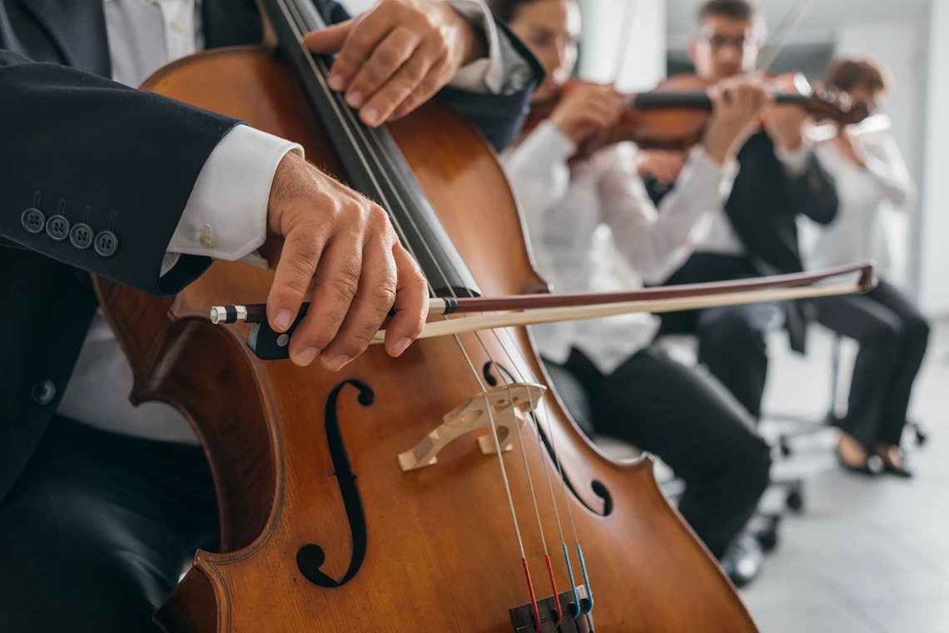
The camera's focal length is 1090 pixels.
Operator: Report the depth value at the eyeglasses. Answer in cm. Return JSON.
Robot: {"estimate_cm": 209.0}
Operator: Find the depth of the white shirt cuff at (x=231, y=199). Answer in cm. Return JSON.
Robot: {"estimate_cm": 65.0}
Operator: How far is the cello bridge from where the picture was taken in cm? Return JSON.
Robot: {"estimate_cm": 70.3}
